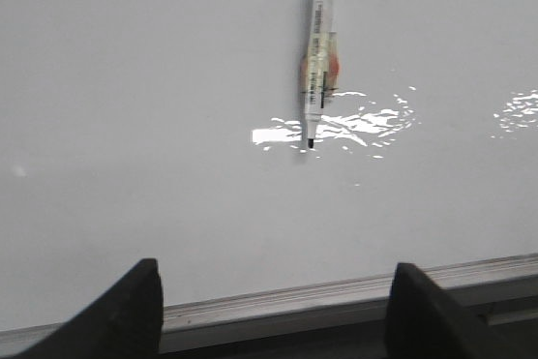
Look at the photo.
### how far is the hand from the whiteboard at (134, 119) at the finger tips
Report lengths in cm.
27.8 cm.

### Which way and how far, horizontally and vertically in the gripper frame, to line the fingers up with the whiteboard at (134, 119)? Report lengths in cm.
Left 10.5 cm; down 2.8 cm.

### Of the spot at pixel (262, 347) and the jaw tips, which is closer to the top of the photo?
The jaw tips.

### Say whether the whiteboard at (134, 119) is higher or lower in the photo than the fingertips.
Higher.

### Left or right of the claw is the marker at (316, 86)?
Right.

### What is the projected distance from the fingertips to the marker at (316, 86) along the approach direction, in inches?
10.0 in.

